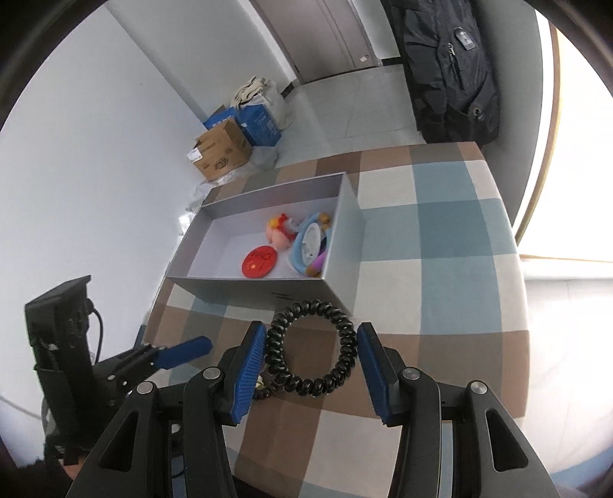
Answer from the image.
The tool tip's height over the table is 5 cm.
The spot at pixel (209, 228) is 4 cm above the table.
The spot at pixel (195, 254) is 4 cm above the table.
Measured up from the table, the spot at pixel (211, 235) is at 3 cm.
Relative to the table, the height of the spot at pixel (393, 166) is 0 cm.
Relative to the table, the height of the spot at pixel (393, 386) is 9 cm.
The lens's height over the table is 17 cm.
